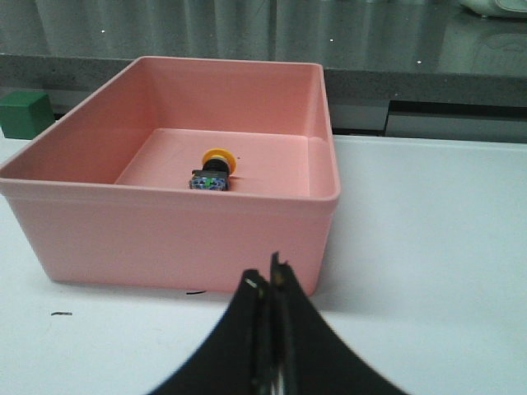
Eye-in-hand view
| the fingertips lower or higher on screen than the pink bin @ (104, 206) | Lower. |
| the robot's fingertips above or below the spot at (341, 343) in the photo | Above. |
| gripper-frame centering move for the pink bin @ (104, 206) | 11.1 centimetres to the left, 3.9 centimetres down. |
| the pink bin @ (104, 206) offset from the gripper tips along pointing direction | 15.9 centimetres. |
